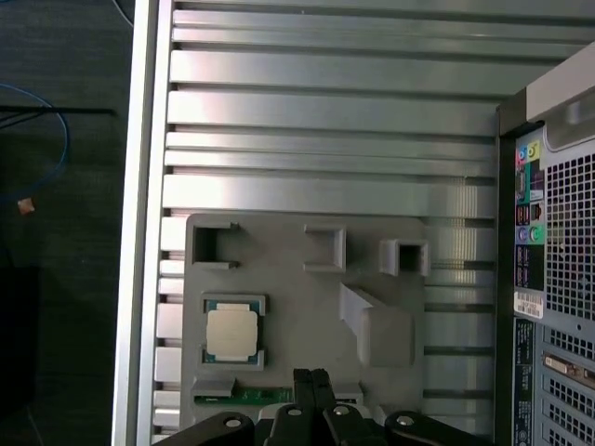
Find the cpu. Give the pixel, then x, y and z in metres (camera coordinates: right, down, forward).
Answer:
[231, 333], at (-0.057, 0.090, 0.314)

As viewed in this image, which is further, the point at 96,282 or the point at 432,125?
the point at 96,282

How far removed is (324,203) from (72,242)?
114.3 cm

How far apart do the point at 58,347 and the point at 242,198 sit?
1.175 meters

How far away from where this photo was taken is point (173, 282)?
1.109 feet

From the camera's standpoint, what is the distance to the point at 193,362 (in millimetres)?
328

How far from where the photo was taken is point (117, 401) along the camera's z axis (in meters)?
0.333

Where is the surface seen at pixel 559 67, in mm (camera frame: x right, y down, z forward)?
(184, -113, 256)

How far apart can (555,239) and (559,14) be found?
0.234 m

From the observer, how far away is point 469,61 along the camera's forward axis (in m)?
0.349

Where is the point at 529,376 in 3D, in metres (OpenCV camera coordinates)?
(0.203, 0.131, 0.319)

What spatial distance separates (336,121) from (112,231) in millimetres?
1067

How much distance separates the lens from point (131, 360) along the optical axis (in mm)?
335

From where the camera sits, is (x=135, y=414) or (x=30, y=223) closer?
(x=135, y=414)

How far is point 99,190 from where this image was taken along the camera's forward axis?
1.199 metres

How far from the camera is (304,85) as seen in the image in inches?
13.63

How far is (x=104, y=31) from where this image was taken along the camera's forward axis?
4.009 feet
